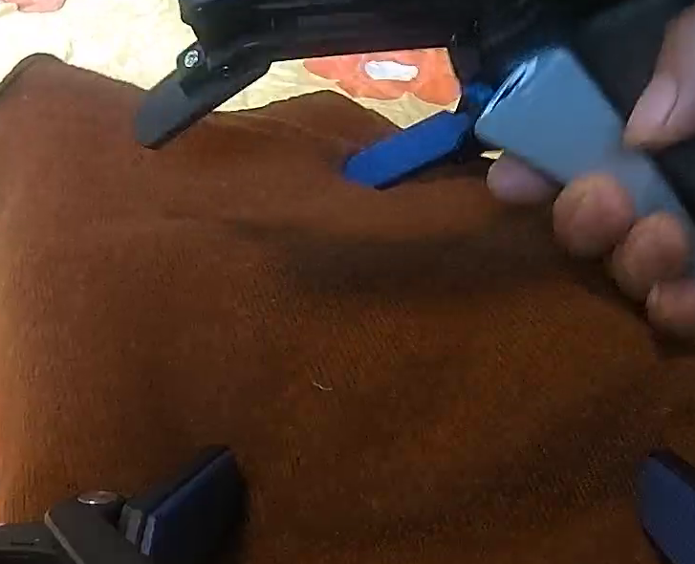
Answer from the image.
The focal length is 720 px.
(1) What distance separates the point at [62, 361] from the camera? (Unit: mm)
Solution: 151 mm
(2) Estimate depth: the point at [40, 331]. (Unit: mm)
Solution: 159 mm
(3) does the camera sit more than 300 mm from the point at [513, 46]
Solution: No
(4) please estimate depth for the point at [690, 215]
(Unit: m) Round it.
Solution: 0.15 m
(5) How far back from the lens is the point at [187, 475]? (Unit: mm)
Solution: 117 mm
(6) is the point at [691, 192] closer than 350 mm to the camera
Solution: Yes
